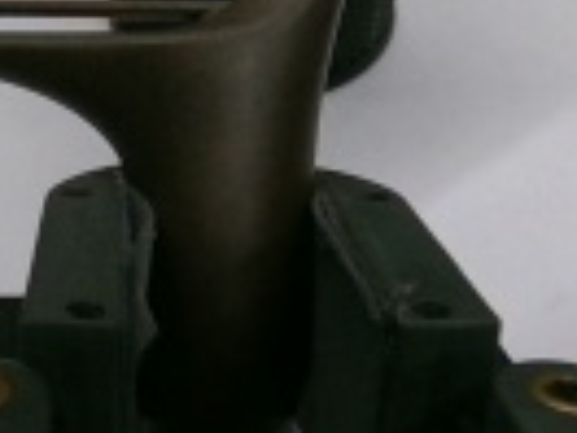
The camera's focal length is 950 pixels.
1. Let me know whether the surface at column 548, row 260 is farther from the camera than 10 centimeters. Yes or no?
Yes
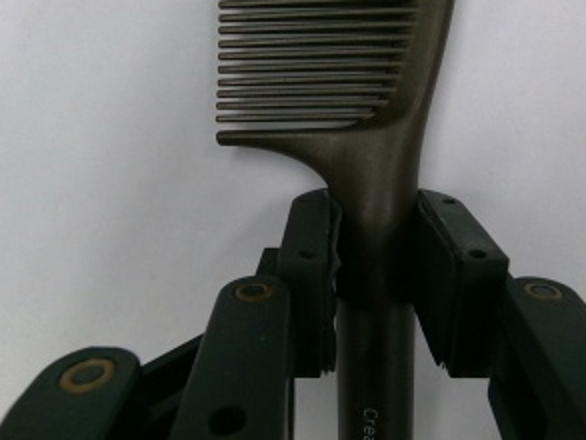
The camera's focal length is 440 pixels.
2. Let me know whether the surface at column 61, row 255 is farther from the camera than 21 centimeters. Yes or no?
No
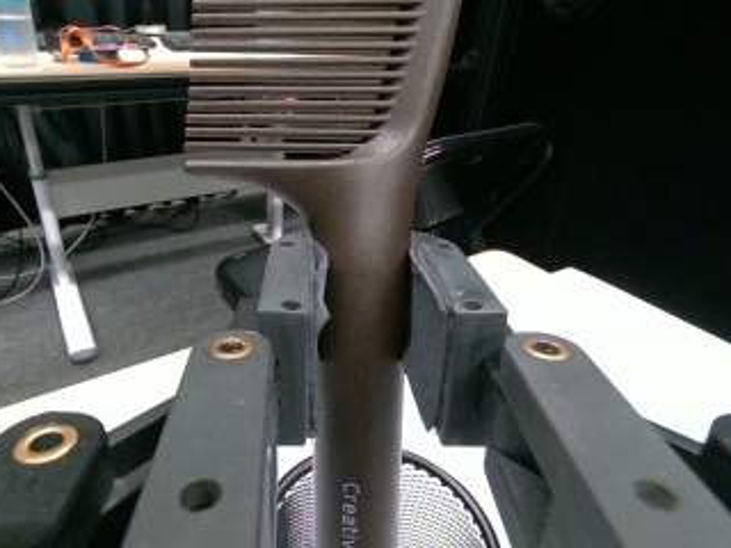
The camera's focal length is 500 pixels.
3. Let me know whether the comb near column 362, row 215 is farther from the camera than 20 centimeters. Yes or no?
No
